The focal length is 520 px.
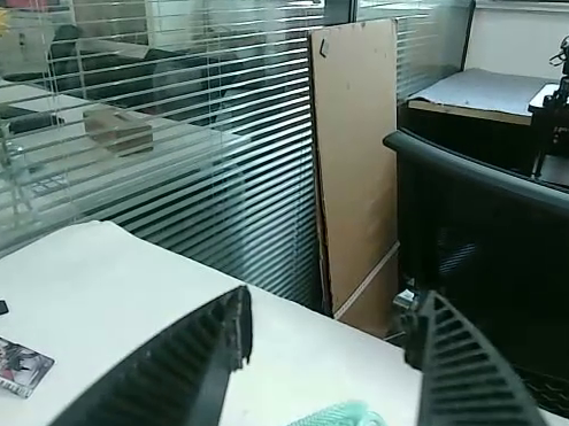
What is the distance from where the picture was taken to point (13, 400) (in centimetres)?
47.3

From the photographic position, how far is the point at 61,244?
72.8 centimetres

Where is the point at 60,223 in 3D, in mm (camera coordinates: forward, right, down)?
(745, -322, 15)

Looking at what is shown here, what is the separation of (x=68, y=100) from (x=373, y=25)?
726mm

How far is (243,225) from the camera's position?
106.3 cm

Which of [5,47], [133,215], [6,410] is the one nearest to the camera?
[6,410]

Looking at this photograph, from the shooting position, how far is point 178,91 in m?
0.849

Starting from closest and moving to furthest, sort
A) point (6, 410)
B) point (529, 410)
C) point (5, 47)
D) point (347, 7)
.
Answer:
point (529, 410)
point (6, 410)
point (5, 47)
point (347, 7)

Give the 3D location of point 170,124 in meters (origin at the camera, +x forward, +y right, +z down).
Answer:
(0.854, -0.187, -0.146)

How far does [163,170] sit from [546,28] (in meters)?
1.312

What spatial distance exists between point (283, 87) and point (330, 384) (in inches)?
27.46

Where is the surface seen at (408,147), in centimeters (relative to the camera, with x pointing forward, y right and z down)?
(55.1, 13.2, -7.0)

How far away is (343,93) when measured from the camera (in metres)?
1.110

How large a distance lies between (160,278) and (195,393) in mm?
578

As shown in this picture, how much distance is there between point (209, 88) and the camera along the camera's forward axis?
900 millimetres

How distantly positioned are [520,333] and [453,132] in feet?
3.043

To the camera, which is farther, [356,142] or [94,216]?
[356,142]

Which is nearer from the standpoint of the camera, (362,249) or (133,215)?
(133,215)

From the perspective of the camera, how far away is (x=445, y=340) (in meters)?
0.109

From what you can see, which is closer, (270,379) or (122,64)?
(270,379)

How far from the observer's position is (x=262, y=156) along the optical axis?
105.5 centimetres

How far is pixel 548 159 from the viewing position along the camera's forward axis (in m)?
1.120

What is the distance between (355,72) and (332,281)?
0.473 m
